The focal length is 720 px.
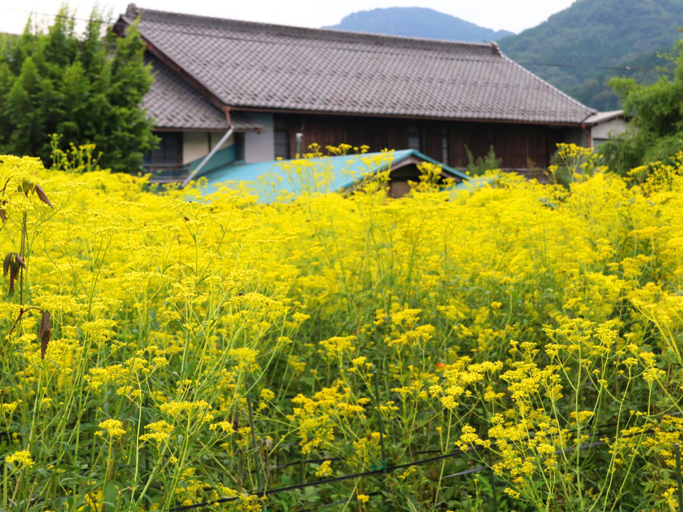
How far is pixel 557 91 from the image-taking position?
23826 millimetres

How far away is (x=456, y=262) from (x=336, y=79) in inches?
629

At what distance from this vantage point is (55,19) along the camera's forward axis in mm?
11044

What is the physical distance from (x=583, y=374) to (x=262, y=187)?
16.4 ft

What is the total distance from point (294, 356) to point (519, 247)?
207cm

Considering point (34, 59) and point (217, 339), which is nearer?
point (217, 339)

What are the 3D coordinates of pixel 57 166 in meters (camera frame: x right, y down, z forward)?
(-2.82, -0.89, 7.13)

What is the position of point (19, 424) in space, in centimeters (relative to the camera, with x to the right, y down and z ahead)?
(-122, 64, 272)

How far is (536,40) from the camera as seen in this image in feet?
154

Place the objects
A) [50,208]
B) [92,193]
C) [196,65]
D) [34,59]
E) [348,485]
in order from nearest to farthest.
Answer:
[50,208], [348,485], [92,193], [34,59], [196,65]

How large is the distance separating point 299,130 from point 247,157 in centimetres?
174

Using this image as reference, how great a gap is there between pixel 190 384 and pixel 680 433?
91.0 inches

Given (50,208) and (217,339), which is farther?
(217,339)

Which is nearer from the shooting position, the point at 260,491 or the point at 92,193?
the point at 260,491

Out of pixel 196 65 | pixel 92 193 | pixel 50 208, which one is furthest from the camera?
pixel 196 65

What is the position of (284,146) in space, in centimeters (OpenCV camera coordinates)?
(-143, -275, 1804)

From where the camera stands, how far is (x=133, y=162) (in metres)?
11.7

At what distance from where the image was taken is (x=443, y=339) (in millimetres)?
3812

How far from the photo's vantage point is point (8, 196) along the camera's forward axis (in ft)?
8.27

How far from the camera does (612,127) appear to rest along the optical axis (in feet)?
73.3

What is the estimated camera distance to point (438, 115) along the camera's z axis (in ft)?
64.1

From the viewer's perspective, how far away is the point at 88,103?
10729 millimetres

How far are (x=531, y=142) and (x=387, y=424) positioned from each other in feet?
65.4
